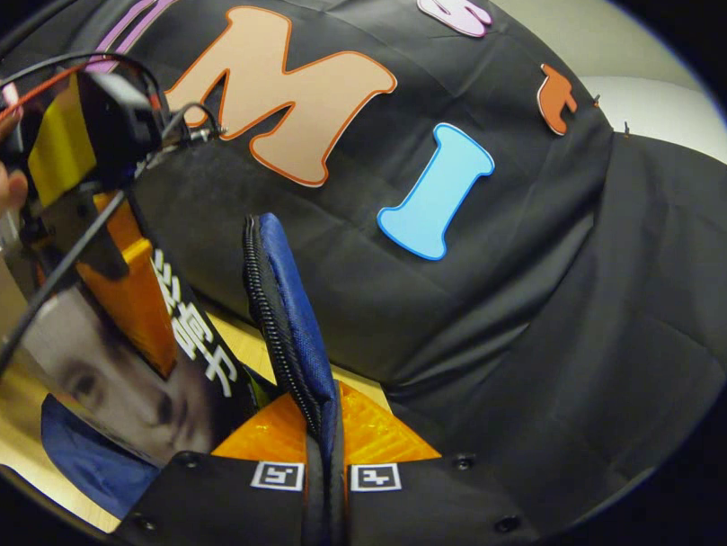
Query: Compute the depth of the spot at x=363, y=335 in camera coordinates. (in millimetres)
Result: 627
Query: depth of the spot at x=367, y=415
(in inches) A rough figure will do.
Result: 4
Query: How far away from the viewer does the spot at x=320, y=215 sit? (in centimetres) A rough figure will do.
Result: 50
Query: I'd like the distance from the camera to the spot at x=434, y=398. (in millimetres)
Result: 722
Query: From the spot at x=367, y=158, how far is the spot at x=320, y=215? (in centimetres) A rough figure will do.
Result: 15
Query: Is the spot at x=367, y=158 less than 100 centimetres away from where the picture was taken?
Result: Yep.
